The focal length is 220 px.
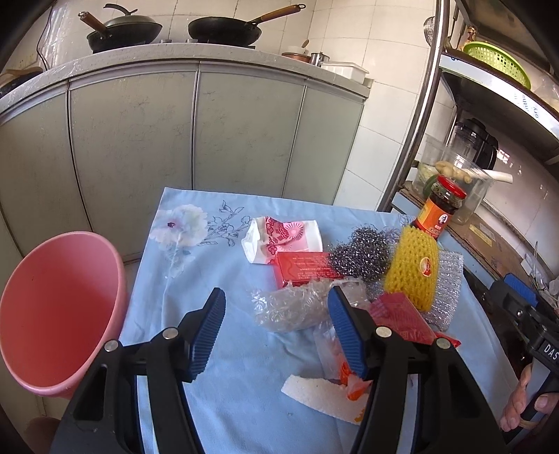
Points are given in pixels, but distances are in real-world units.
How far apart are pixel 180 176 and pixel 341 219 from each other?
1.786ft

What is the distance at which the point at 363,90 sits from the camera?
0.768 m

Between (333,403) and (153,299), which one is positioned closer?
(333,403)

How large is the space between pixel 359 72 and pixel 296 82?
1.119ft

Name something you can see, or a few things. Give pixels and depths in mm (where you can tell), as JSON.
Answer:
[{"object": "steel wool ball", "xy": [360, 251], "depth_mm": 197}, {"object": "pink bin", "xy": [56, 311]}, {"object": "red-and-white wrapper", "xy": [283, 238], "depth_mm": 250}, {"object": "blue floral cloth", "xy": [196, 272], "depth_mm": 215}, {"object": "crumpled clear plastic wrap", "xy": [290, 309]}, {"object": "red packet", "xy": [302, 267], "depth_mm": 221}]

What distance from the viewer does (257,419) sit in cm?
11.9

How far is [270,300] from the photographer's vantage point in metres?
0.174

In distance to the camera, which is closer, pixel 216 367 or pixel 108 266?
pixel 216 367

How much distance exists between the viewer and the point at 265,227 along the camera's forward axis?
0.241 meters

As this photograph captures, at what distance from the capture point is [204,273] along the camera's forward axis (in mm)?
218

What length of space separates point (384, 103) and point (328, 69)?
0.315 m

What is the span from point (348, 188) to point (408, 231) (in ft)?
3.182

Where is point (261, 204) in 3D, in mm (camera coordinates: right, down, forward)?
(-26, -50, 325)

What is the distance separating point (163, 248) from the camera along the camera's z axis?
0.740ft

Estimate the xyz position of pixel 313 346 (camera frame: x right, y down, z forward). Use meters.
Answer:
(0.032, 0.101, 0.179)

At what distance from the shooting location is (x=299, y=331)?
0.190 meters

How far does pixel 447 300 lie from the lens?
16.1 centimetres

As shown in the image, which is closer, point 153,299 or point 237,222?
point 153,299
